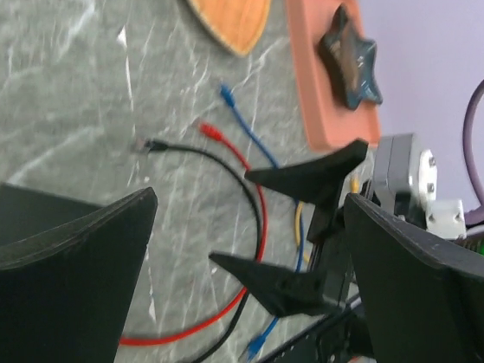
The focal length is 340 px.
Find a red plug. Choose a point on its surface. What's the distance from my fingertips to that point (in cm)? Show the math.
Where the fingertips would meet: at (247, 197), depth ≈ 14.9 cm
Red plug: at (207, 129), depth ≈ 44.3 cm
Forward = object depth − fingertip depth = 44.3 − 14.9 = 29.4 cm
Right of the fingertips ≈ -6.4 cm
Down from the fingertips ≈ -5.4 cm
Distance = √(forward² + right² + down²) = √(29.4² + (-6.4)² + (-5.4)²) = 30.6 cm
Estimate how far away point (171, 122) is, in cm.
41.0
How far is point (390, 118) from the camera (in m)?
0.829
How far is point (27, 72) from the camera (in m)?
0.306
